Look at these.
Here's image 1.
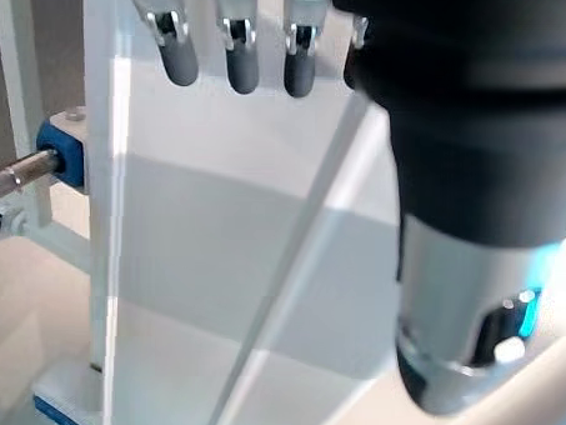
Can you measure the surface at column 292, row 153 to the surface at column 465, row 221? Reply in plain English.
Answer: Approximately 12.0 centimetres.
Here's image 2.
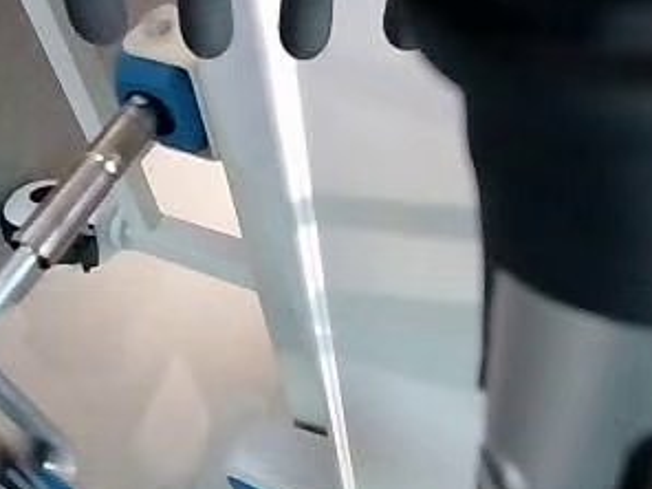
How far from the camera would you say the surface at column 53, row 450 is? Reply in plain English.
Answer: Approximately 35.3 centimetres.
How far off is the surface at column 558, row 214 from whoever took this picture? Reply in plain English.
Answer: The surface at column 558, row 214 sits about 6.4 centimetres away.
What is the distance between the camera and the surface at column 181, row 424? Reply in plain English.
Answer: Its depth is about 105.2 centimetres.
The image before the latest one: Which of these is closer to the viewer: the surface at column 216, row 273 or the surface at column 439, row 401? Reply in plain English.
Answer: The surface at column 439, row 401.
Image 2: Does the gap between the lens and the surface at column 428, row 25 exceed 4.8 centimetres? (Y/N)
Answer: Y
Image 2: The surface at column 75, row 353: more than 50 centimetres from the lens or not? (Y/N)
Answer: Y
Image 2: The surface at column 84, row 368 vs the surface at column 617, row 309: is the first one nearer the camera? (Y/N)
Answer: N
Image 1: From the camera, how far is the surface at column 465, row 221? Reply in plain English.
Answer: Maybe 6.5 centimetres.
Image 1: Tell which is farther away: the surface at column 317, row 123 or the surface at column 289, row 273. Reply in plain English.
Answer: That would be the surface at column 289, row 273.
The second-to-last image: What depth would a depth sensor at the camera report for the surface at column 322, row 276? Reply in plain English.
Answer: Roughly 20.4 centimetres.
